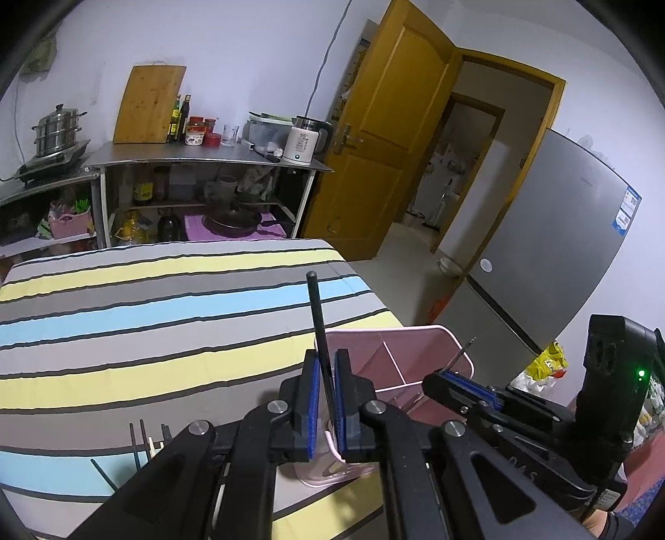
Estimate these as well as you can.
Operator: which one is more distant the striped cloth at pixel [166, 316] or the kettle at pixel [306, 141]
Robot: The kettle
Operator: Looking at this photo, is the pink divided utensil holder at pixel [416, 345] or the steel shelf at pixel [208, 155] farther from where the picture was taken?
Robot: The steel shelf
Operator: Estimate how far from the lens the wooden door at pixel [387, 136] is. (in inches) A rough figure will do. Don't use digits.
Robot: Fifty-four inches
Operator: Which is the closer of the two, the spot at pixel [336, 382] or the spot at pixel [415, 268]?
Robot: The spot at pixel [336, 382]
